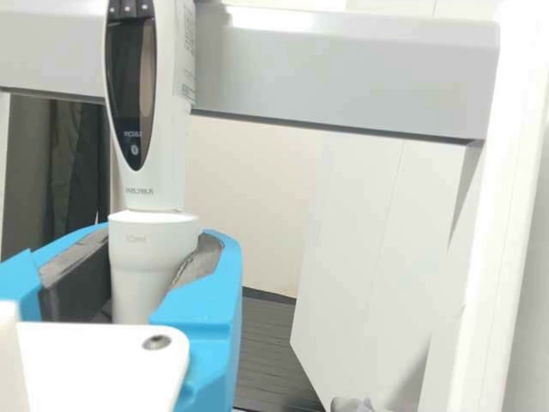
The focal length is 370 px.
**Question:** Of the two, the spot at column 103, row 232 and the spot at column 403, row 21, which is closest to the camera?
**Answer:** The spot at column 103, row 232

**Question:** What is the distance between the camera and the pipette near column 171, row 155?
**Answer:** About 11.4 cm

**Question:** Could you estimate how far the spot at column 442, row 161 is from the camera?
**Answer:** About 24.8 cm

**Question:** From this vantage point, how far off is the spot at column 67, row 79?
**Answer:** About 18.5 cm

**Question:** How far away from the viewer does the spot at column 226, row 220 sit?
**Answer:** About 111.4 cm

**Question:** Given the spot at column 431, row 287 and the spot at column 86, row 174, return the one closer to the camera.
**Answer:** The spot at column 431, row 287

